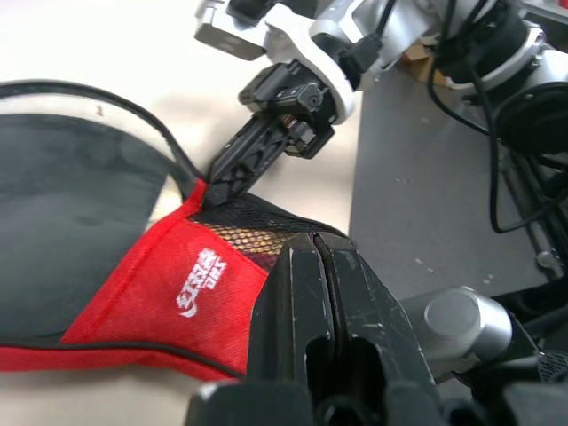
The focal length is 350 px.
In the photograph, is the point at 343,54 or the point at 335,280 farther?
the point at 343,54

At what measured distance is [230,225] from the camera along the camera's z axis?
0.21 meters

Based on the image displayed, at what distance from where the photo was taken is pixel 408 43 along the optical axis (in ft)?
0.75

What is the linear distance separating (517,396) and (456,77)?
26.5 centimetres

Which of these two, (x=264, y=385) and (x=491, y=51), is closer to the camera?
(x=264, y=385)

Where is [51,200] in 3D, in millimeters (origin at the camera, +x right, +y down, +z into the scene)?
(-134, -9, 202)

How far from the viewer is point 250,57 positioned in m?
0.23

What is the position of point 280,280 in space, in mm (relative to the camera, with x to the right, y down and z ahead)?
(0, 13, 73)

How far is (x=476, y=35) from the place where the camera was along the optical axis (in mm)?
234

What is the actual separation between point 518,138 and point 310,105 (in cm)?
18.4

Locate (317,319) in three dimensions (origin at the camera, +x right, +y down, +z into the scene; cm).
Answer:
(0.6, 1.9, 6.2)

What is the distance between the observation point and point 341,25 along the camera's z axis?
21.4 cm

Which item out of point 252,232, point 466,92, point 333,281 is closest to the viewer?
point 333,281

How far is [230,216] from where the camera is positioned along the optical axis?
0.21 m

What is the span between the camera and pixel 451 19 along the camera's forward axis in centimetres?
22.7

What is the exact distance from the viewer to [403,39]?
8.93 inches

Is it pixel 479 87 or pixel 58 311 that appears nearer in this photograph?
pixel 58 311

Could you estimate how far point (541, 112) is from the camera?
251 mm

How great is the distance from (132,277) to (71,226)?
50 millimetres

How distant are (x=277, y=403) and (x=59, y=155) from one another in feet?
0.78

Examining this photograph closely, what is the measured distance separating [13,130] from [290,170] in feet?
0.66

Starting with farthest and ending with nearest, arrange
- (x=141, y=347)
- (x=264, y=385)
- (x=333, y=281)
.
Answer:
(x=141, y=347)
(x=333, y=281)
(x=264, y=385)

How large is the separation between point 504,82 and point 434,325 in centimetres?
24.7
